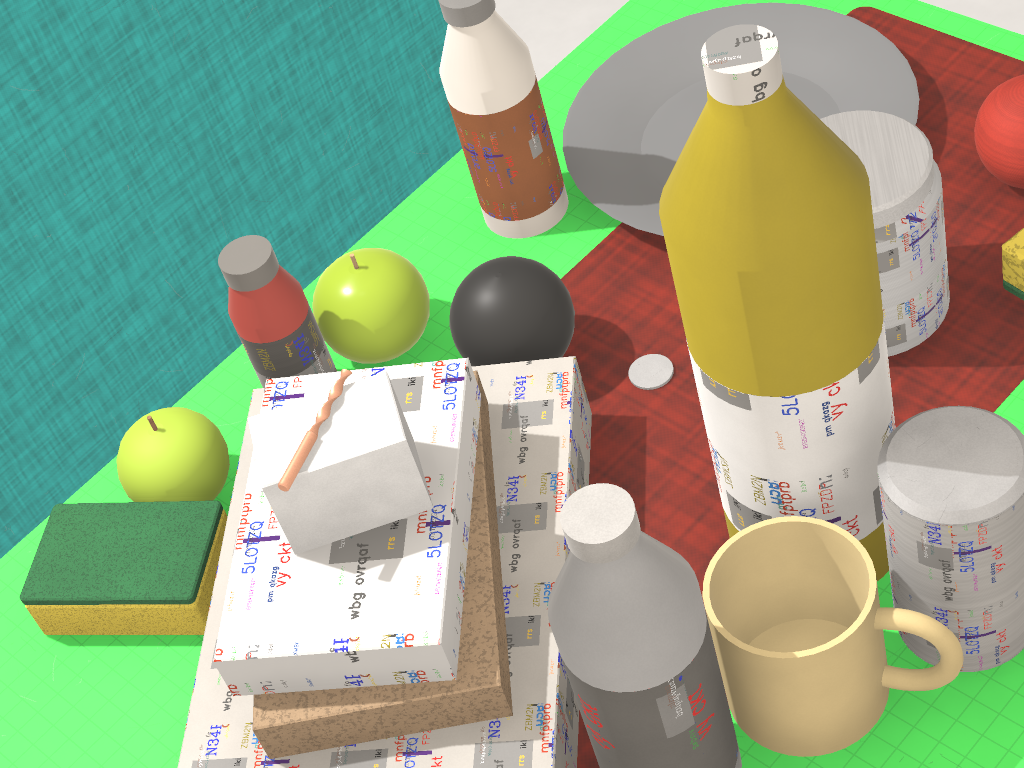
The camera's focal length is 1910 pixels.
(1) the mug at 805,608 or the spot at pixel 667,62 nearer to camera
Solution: The mug at 805,608
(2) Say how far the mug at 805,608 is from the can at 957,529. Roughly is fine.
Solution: 0.13 metres
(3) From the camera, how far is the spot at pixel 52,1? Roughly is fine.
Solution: 1.32 metres
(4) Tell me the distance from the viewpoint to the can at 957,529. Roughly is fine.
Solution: 0.81 metres
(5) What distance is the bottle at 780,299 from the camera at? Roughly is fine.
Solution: 0.78 metres
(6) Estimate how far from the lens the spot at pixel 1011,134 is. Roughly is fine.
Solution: 1.05 metres
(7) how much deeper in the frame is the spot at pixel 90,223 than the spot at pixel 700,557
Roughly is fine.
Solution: 0.45 metres
